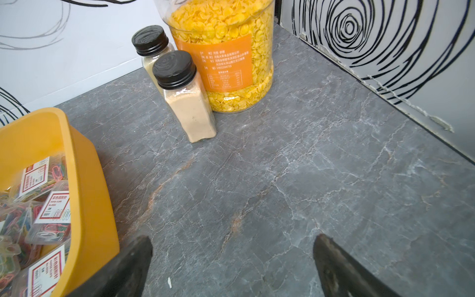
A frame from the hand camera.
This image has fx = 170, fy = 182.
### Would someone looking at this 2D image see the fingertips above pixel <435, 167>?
No.

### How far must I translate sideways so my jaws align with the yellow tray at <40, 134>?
Just about 27.0 cm to the left.

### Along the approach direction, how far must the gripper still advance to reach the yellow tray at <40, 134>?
Around 15.0 cm to go.

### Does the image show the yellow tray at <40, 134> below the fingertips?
No.

